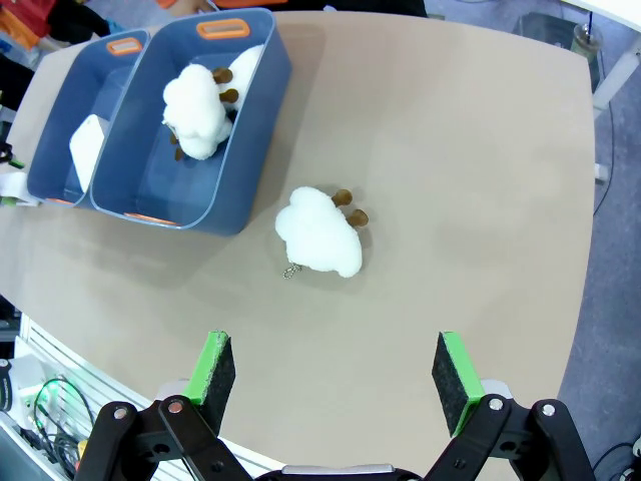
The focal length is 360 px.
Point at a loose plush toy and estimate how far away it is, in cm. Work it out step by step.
Location: (321, 230)
Edges: (276, 223), (358, 235)
Apparent size = sqrt((358 - 276)**2 + (235 - 223)**2) = 83 px
Physical size ~ 8.9 cm
Depth = focal length * physical size / apparent size = 360 * 8.9 / 83 = 38.6 cm
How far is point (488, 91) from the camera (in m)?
0.384
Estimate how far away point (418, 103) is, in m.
0.402
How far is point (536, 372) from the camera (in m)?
0.327
